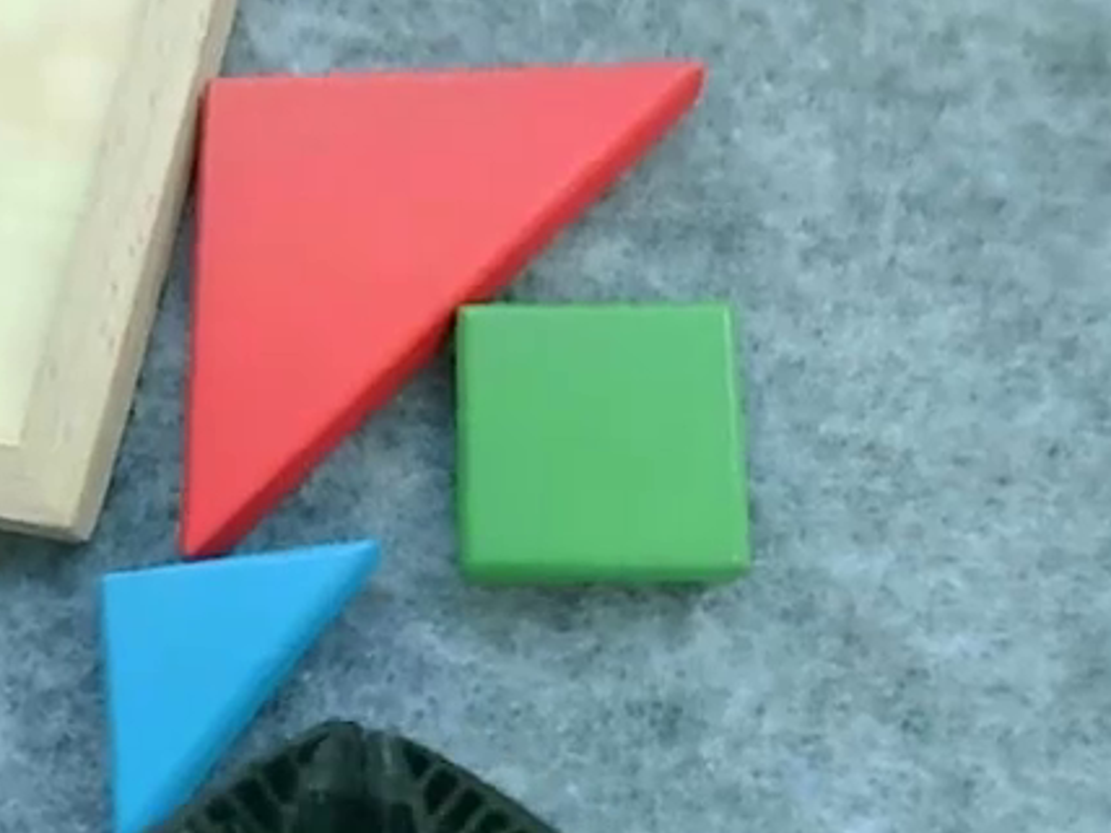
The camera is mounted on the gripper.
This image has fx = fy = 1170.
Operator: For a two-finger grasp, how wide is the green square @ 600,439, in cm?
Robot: Around 3.5 cm
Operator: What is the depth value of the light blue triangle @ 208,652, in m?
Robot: Around 0.139 m
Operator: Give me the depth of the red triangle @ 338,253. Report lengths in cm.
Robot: Around 15.2 cm
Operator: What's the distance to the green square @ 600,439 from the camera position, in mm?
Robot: Around 143 mm
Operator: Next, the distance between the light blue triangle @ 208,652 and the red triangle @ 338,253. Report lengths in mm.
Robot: Around 54 mm
